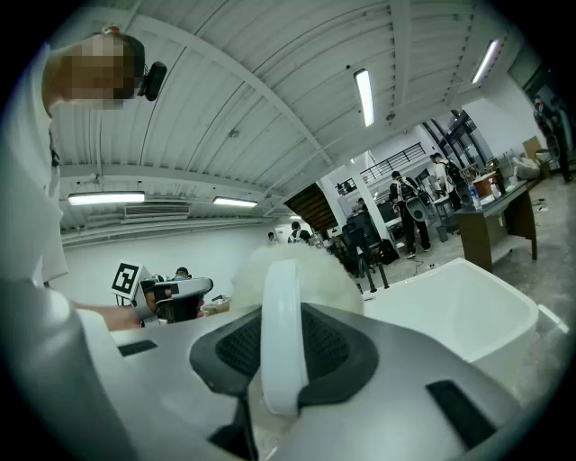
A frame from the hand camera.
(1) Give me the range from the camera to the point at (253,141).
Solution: 1.87 m
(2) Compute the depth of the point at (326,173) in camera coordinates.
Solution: 3.40 m
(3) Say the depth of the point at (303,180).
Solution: 3.57 m
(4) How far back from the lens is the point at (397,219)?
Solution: 2.50 m
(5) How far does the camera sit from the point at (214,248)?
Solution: 3.37 m
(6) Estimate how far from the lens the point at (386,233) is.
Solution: 2.71 m
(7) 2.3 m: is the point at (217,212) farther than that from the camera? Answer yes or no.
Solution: yes
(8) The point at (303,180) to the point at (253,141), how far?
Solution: 1.96 m
